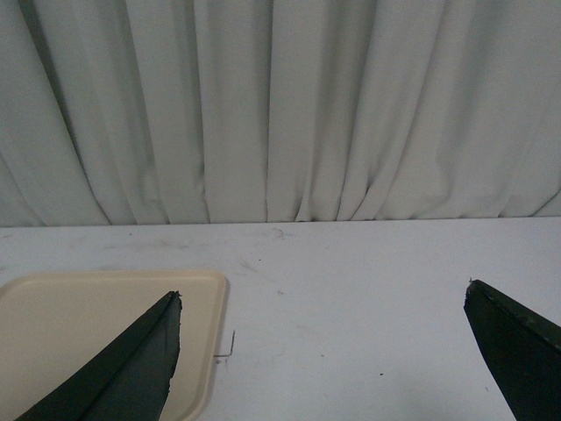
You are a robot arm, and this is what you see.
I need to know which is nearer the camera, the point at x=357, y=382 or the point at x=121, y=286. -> point at x=357, y=382
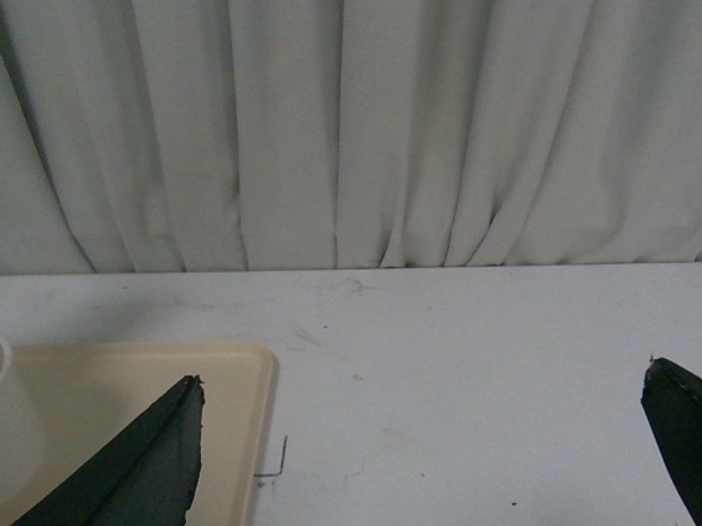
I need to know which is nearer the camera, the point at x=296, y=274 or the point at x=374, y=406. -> point at x=374, y=406
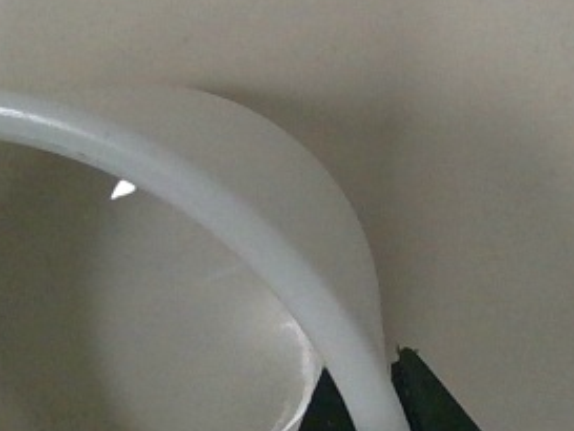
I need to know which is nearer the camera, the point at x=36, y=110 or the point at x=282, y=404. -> point at x=36, y=110
